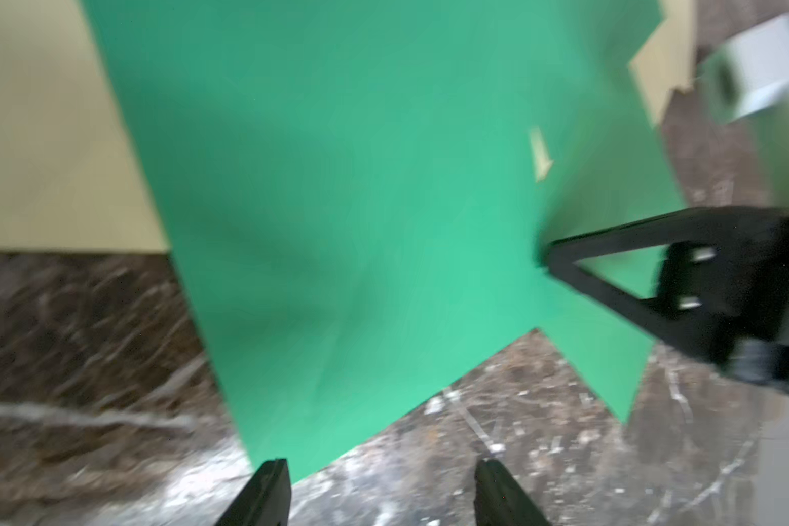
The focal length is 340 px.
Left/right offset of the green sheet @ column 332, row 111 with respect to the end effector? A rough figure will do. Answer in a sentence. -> In the left-right direction, the green sheet @ column 332, row 111 is displaced from the claw by 0.02 metres left.
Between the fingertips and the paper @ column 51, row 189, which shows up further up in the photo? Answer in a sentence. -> The paper @ column 51, row 189 is further up in the photo.
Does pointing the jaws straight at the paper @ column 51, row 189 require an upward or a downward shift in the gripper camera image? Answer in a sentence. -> In the wrist camera image, pointing straight at the paper @ column 51, row 189 requires the gripper to move up.
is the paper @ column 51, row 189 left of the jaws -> Yes
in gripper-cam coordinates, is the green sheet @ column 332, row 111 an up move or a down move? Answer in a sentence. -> In my own camera frame, to point at the green sheet @ column 332, row 111 I have to go up.
